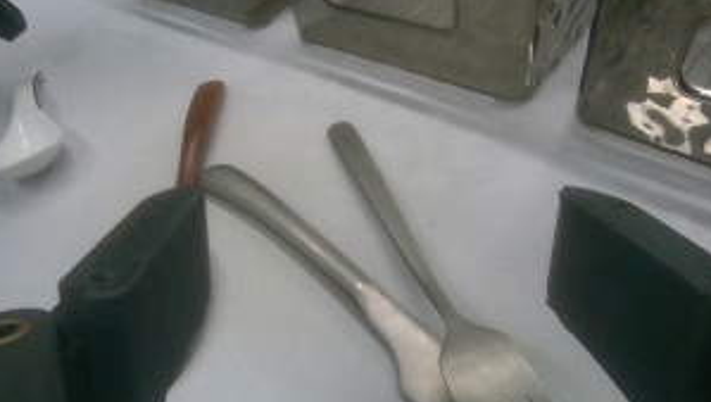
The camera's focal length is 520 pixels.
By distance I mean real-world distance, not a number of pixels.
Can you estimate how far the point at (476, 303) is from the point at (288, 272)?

Around 2.8in.

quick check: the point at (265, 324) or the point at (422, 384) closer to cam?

It's the point at (422, 384).

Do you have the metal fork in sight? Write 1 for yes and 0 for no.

1

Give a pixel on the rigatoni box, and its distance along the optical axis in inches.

I can't find the rigatoni box in this picture.

